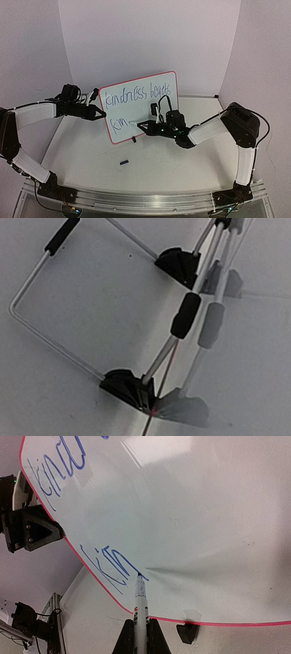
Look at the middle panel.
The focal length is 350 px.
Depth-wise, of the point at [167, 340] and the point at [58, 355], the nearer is the point at [58, 355].
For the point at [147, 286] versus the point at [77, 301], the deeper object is the point at [147, 286].
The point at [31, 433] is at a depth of 249 millimetres.
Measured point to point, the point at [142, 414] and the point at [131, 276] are 140 millimetres apart.
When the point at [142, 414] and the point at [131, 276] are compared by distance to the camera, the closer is the point at [142, 414].
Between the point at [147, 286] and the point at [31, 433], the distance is 190 millimetres.
